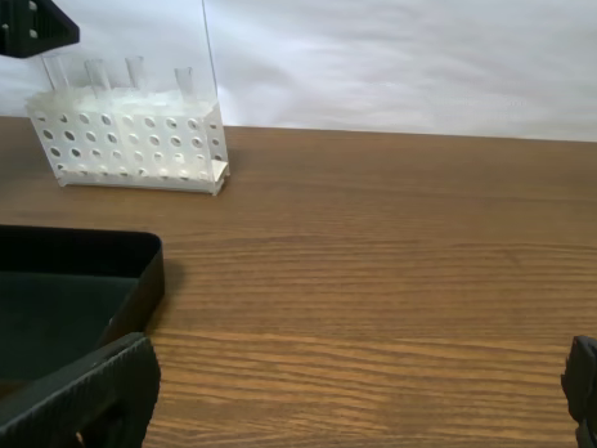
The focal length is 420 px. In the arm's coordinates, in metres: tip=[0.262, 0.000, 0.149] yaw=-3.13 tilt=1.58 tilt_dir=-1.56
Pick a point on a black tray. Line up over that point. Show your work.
Black tray: at (57, 287)
Spot straight below the gripper: below the image
Offset right in the image ≈ -0.243 m
Offset up in the image ≈ 0.166 m
Image right, in the arm's axes = (cos(yaw), sin(yaw)) = (cos(-3.13), sin(-3.13)) = (-1.000, -0.012)
Image up, in the arm's axes = (-sin(yaw), cos(yaw)) = (0.012, -1.000)
Move = offset right × image right + offset up × image up = -0.243 × (-1.000, -0.012) + 0.166 × (0.012, -1.000) = (0.245, -0.163) m
Goal = tip + move = (0.262, 0.000) + (0.245, -0.163) = (0.507, -0.163) m
Length of the move = √(0.245² + (-0.163)²) = 0.294 m
Lined up before moving (within 0.02 m)? 0.294 ≥ 0.02, so no
